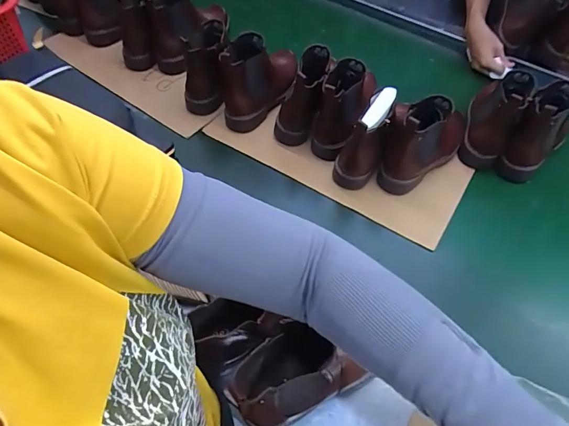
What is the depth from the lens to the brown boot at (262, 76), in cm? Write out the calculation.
Edges: (248, 31), (248, 132)
Actual size parallel to the image plane ≈ 21.4 cm
Size in pixels = 132 - 31 = 101 px
Focal length ≈ 400 px
Depth = focal length × actual size / size in pixels = 400 × 21.4 / 101 = 84.8 cm
